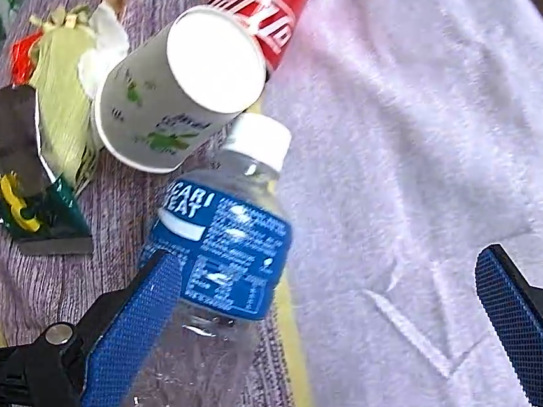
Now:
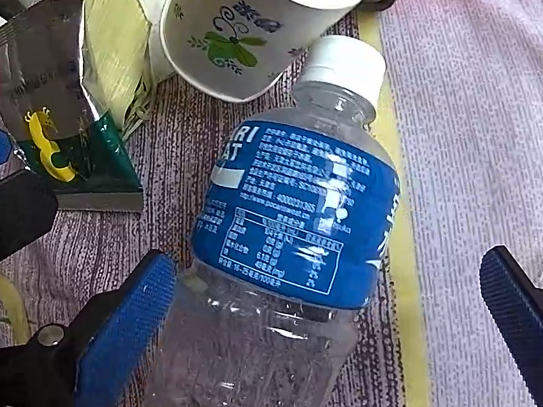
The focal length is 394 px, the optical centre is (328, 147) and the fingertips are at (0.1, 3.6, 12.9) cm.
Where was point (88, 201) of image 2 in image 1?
[52, 246]
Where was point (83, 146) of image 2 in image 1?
[45, 202]
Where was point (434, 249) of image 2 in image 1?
[302, 270]
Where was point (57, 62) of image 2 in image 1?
[20, 137]
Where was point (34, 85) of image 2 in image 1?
[3, 153]
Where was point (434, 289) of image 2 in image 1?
[304, 301]
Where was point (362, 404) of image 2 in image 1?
[260, 393]
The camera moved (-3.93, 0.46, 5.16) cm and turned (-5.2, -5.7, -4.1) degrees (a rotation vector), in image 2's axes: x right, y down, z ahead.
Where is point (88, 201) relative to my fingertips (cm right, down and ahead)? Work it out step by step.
Match in image 1: (52, 246)
Lens distortion: too large to triangulate
Depth ≈ 20.6 cm
Right of the camera ≈ -14.6 cm
Down from the camera ≈ 3.3 cm
From the fingertips = (right, down, depth) − fingertips = (-14.6, 3.3, 20.6) − (0.1, 3.6, 12.9) = (-14.7, -0.3, 7.7) cm
Between the fingers? no
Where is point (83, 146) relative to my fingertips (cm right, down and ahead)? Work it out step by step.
Match in image 1: (45, 202)
Lens distortion: too large to triangulate
Depth ≈ 18.4 cm
Right of the camera ≈ -13.3 cm
Down from the camera ≈ 0.0 cm
From the fingertips = (right, down, depth) − fingertips = (-13.3, 0.0, 18.4) − (0.1, 3.6, 12.9) = (-13.4, -3.6, 5.5) cm
Between the fingers? no
